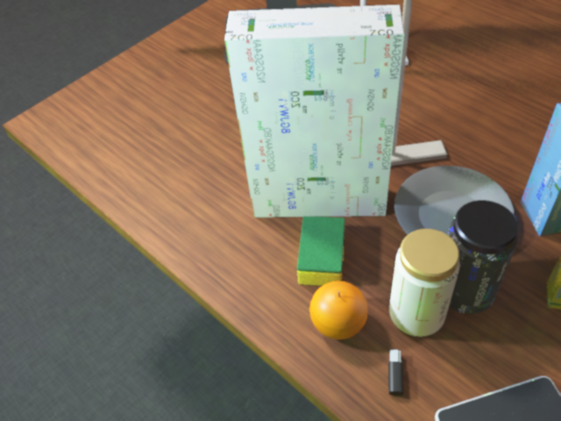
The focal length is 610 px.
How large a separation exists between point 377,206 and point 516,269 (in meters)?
0.20

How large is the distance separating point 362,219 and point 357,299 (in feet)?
0.57

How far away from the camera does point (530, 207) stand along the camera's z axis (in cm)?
82.7

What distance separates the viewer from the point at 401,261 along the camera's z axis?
655 mm

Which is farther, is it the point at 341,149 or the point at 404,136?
the point at 404,136

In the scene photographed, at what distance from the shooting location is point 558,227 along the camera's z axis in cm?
80.9

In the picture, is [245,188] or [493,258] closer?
[493,258]

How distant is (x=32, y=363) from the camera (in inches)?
56.01

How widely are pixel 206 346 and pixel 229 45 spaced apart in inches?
36.46

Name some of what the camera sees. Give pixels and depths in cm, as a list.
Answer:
- plug (395, 374): 69.5 cm
- jar (423, 281): 64.7 cm
- sponge (321, 250): 78.2 cm

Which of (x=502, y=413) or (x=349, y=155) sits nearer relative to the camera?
(x=502, y=413)

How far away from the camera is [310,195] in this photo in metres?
0.83

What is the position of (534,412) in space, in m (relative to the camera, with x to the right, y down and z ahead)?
(0.276, 0.220, 0.662)

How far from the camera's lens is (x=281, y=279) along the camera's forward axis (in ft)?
2.63

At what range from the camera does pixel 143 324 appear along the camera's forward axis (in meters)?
1.47

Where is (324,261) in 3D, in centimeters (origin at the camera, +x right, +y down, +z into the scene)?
(5.6, 6.5, 77.0)

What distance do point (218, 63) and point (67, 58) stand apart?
1.28 metres

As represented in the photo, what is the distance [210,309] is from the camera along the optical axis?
79.4 cm
